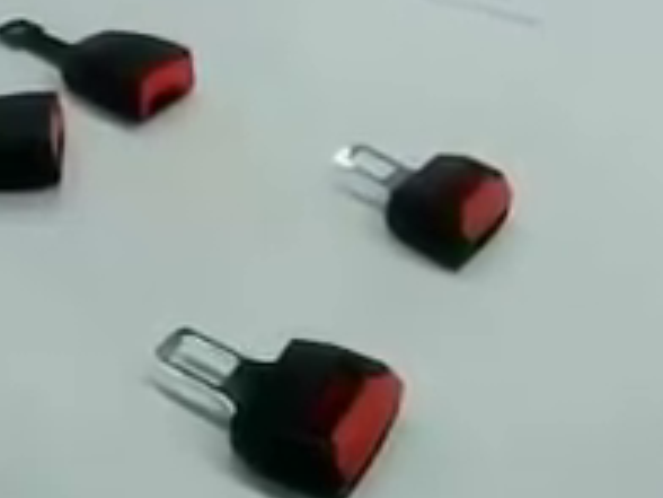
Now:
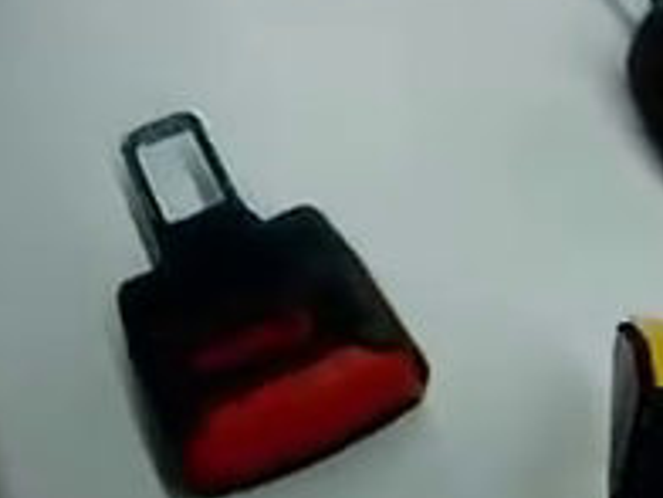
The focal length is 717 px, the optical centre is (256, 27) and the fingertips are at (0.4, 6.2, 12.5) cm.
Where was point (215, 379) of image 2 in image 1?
[324, 425]
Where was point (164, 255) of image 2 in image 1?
[236, 396]
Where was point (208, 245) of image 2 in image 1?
[263, 377]
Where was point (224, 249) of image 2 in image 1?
[270, 375]
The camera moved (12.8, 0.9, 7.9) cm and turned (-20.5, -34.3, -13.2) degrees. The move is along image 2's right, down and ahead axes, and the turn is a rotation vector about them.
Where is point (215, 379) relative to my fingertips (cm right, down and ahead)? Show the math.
Same point in image 1: (324, 425)
Lens distortion: noticeable, but triangulation still works here
With the camera's turn undone = (324, 425) rotated by (20.5, 34.3, 13.2) degrees = (716, 238)
Disparity in x = 716 - 215 = 501 px
Pixels from centre = 716 - 256 = 460 px
Depth = (focal length · move right - pixels from centre · move ahead) / disparity = (717 · 12.8 - 460 · 7.9) / 501 = (9177.6 - 3634) / 501 = 5543.6 / 501 = 11.1 cm
Right of the camera ≈ -0.7 cm
Down from the camera ≈ 6.0 cm
From the fingertips = (right, down, depth) - fingertips = (-0.7, 6.0, 11.1) - (0.4, 6.2, 12.5) = (-1.1, -0.2, -1.4) cm
Between the fingers? yes
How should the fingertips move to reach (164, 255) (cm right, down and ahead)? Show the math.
Same point in image 1: (236, 396)
Lens distortion: noticeable, but triangulation still works here
With the camera's turn undone = (236, 396) rotated by (20.5, 34.3, 13.2) degrees = (626, 173)
Disparity in x = 626 - 164 = 462 px
Pixels from centre = 626 - 256 = 370 px
Depth = (focal length · move right - pixels from centre · move ahead) / disparity = (717 · 12.8 - 370 · 7.9) / 462 = (9177.6 - 2923) / 462 = 6254.6 / 462 = 13.5 cm
Right of the camera ≈ -1.8 cm
Down from the camera ≈ 4.5 cm
From the fingertips = (right, down, depth) - fingertips = (-1.8, 4.5, 13.5) - (0.4, 6.2, 12.5) = (-2.2, -1.7, 1.0) cm
Between the fingers? maybe
